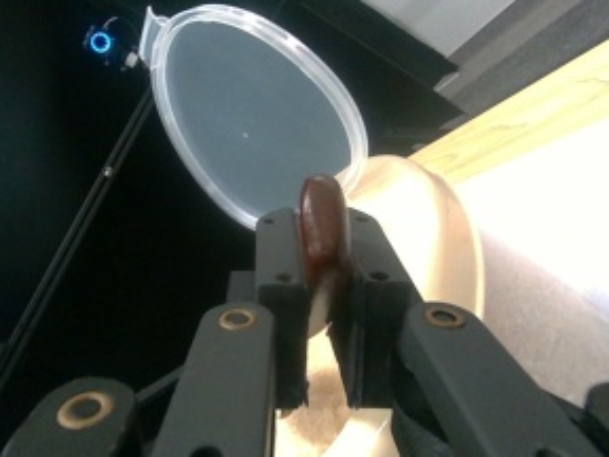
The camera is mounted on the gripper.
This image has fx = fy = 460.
The z-distance from the camera to the point at (250, 132) is 25.8cm.
The camera is separated from the point at (430, 104) by 143.4cm.
The camera sees the point at (453, 337) at a depth of 6.8cm.
